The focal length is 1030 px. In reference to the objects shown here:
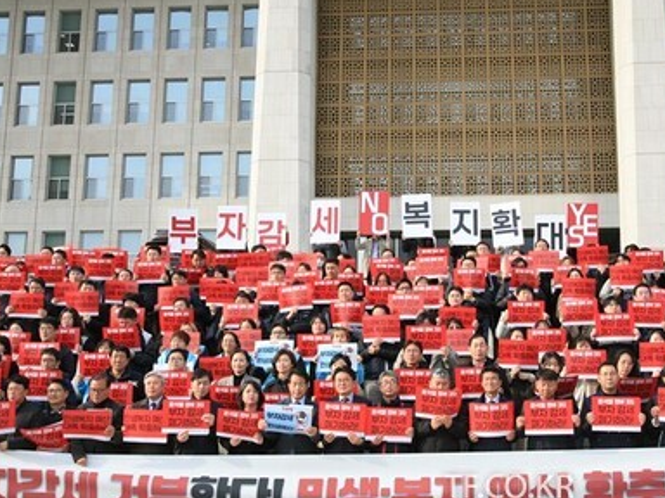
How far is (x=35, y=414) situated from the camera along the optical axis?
1089 cm

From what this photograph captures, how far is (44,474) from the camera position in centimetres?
1028

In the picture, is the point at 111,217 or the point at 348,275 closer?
the point at 348,275

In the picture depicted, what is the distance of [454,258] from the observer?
2236cm

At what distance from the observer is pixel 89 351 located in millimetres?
13055

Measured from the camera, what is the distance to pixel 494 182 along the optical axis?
3469 centimetres

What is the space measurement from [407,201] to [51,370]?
10.2 meters

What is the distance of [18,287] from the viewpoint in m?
16.4

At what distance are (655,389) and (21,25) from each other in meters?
33.4

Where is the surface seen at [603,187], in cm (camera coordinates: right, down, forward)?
(919, -208, 3436)

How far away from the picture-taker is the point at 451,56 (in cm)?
3586

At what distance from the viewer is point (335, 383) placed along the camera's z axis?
10339mm

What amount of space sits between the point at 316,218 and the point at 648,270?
6821mm

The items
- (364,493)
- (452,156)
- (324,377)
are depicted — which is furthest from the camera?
(452,156)

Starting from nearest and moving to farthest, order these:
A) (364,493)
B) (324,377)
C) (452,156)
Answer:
(364,493)
(324,377)
(452,156)

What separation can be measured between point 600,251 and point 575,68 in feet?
68.9

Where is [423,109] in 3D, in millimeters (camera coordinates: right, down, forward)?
(3175, -4867, 35584)

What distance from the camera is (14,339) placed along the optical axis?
45.7ft

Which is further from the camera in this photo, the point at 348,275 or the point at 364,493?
the point at 348,275

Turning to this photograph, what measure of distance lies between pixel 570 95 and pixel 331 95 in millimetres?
8334

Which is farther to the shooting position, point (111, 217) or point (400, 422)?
point (111, 217)

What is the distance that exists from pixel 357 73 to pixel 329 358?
2537 cm

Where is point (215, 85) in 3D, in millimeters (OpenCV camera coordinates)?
(-4247, -5963, 37454)
